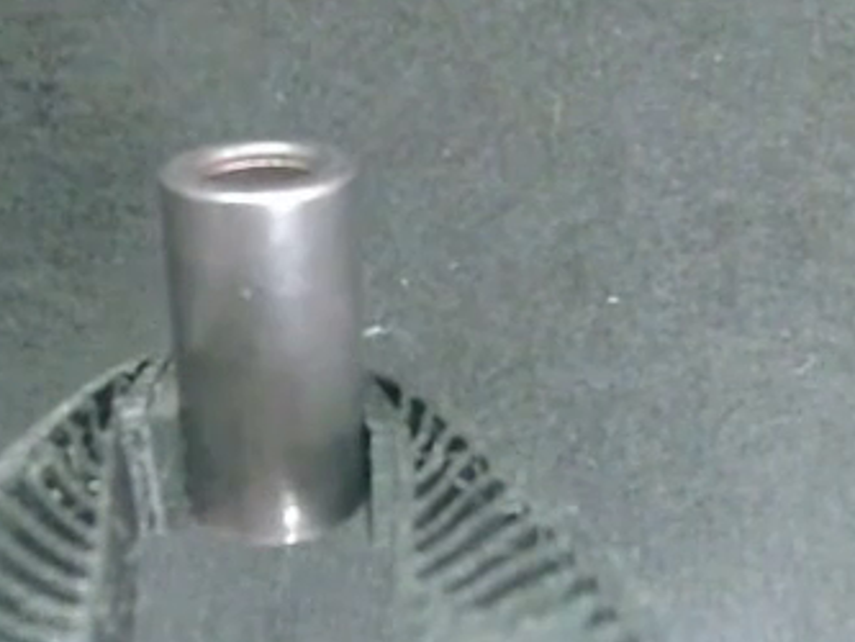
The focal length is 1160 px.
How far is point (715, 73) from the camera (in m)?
0.18
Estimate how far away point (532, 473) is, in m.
0.18
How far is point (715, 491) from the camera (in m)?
0.18
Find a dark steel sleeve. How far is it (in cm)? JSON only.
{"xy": [255, 216], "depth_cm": 11.0}
